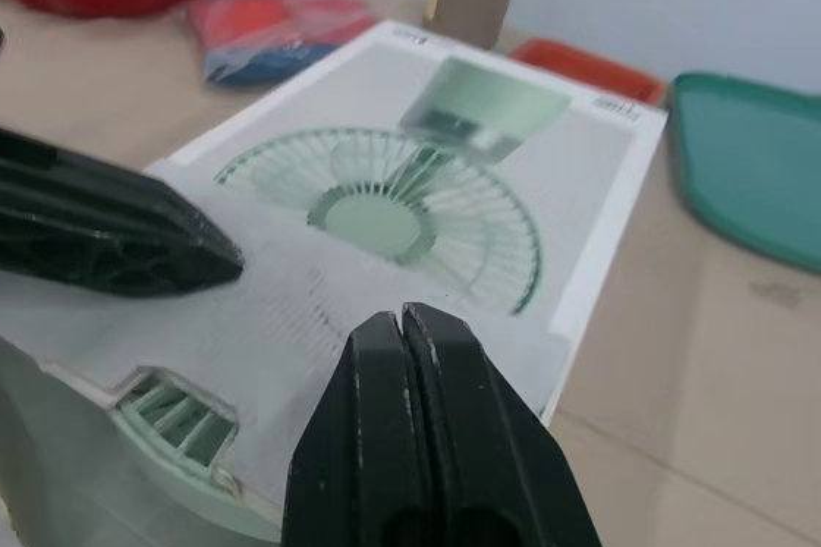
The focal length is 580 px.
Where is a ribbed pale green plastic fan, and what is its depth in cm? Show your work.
Location: (402, 198)
Edges: (278, 139), (540, 259)
Apparent size = sqrt((540 - 278)^2 + (259 - 139)^2) = 288 px
Physical size: about 10.5 cm
Distance from the camera = focal length * physical size / apparent size = 580 * 10.5 / 288 = 21.1 cm
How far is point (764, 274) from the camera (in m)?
0.33
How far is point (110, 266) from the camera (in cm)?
13.8
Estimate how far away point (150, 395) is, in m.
0.14
